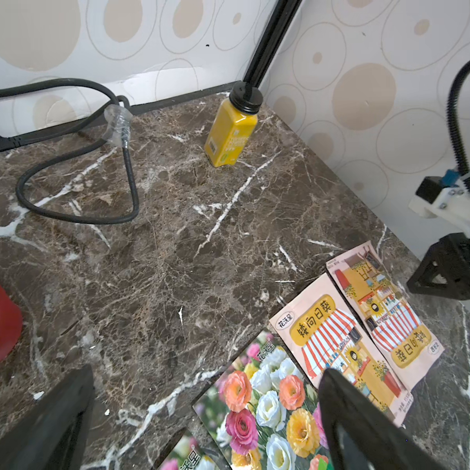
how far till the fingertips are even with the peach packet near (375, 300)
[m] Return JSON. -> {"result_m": 0.236}
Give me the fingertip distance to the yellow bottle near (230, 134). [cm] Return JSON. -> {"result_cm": 31.3}
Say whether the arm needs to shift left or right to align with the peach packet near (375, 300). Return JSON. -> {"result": "right"}
